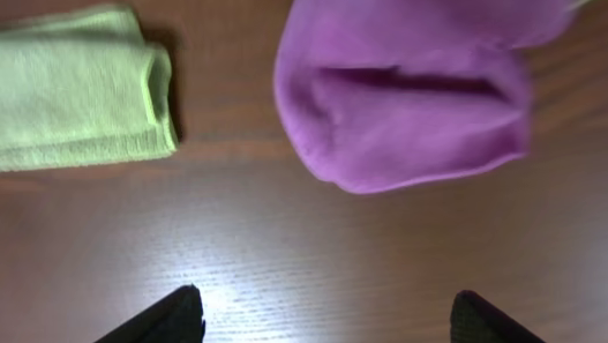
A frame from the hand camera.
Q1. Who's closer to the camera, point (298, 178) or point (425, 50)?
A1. Point (425, 50).

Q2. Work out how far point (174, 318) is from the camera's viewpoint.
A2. 8 cm.

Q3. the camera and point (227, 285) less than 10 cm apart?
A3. Nope.

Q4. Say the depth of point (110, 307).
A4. 31 cm.

